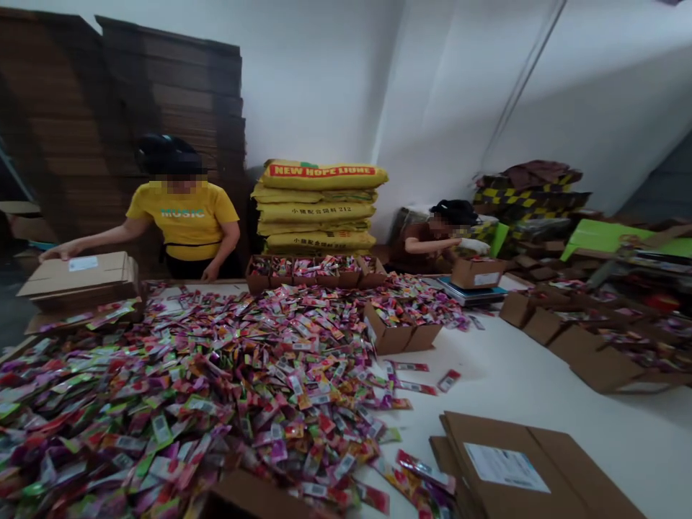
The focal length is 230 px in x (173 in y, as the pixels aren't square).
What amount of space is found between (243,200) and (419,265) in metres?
1.50

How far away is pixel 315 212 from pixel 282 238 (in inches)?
15.36

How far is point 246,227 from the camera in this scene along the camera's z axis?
195.0 cm

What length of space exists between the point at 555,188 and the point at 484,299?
2730 mm

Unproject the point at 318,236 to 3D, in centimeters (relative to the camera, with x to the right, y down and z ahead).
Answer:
(-22.4, -23.8, 176.9)

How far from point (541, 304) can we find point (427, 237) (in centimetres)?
64.6

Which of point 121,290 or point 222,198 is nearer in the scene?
point 121,290

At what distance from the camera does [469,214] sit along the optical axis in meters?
1.32

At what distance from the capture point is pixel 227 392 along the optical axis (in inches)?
19.54

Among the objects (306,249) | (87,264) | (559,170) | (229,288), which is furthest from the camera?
(559,170)

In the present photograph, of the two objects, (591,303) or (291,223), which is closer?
(591,303)

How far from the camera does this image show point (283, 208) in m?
1.60

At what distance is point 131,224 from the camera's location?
91.3 cm

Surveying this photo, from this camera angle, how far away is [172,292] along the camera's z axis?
1.04 m

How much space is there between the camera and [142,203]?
0.87 m

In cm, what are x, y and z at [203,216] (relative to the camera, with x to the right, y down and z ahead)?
(-64.4, -25.8, 93.2)

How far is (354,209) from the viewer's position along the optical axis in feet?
5.74

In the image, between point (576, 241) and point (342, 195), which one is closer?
point (342, 195)

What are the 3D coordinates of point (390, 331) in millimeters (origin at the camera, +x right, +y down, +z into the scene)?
(144, 320, 791)

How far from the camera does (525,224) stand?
3209 millimetres

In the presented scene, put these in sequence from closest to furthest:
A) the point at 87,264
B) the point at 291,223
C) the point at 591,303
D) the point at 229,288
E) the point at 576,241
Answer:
1. the point at 87,264
2. the point at 229,288
3. the point at 591,303
4. the point at 291,223
5. the point at 576,241

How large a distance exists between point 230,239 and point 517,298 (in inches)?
57.13

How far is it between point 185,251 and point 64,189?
41.60 inches
